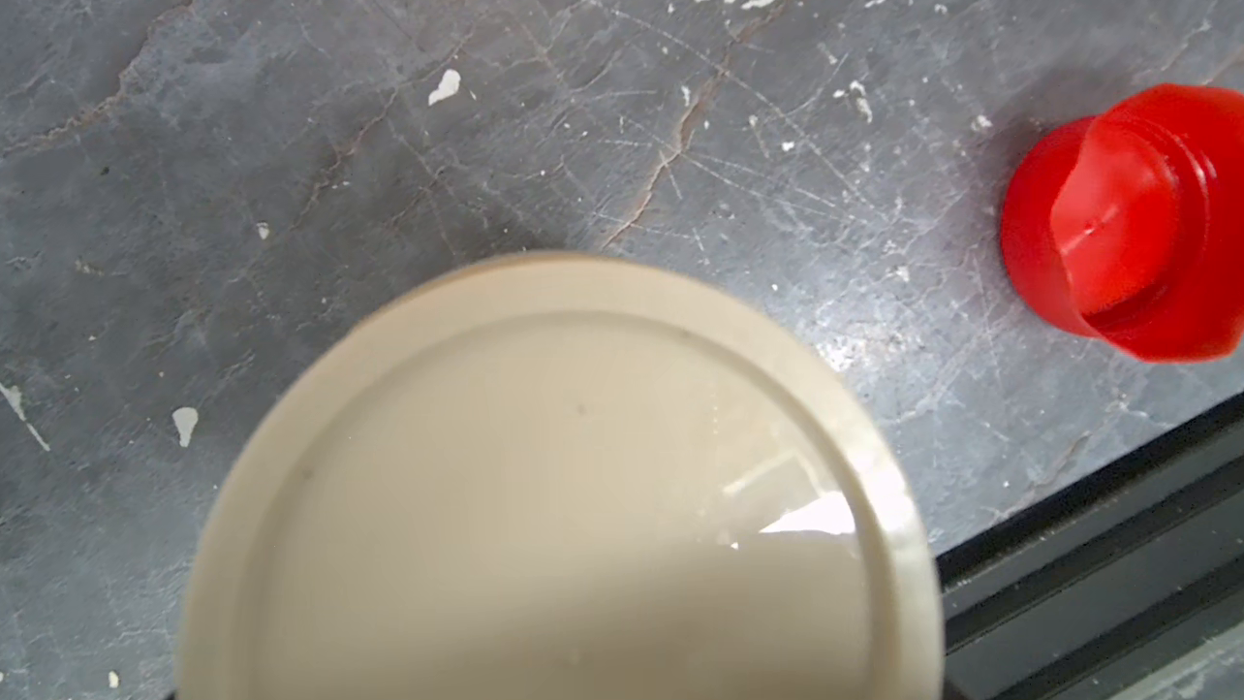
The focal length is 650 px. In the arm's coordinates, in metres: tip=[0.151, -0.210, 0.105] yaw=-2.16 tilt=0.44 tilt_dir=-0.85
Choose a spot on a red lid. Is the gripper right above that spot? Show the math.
Red lid: at (1154, 198)
Where the gripper would land: (557, 632)
Error right in the picture ≈ 0.199 m
Error up in the picture ≈ 0.064 m
Picture right, in the arm's axes = (cos(yaw), sin(yaw)) = (cos(-2.16), sin(-2.16)) = (-0.556, -0.831)
Picture up, in the arm's axes = (-sin(yaw), cos(yaw)) = (0.831, -0.556)
Move = error right × picture right + error up × picture up = 0.199 × (-0.556, -0.831) + 0.064 × (0.831, -0.556) = (-0.057, -0.201) m
New position = tip + move = (0.151, -0.210) + (-0.057, -0.201) = (0.094, -0.411) m
Distance to move = √((-0.057)² + (-0.201)²) = 0.209 m
Lined up (within 0.02 m)? 0.209 ≥ 0.02, so no
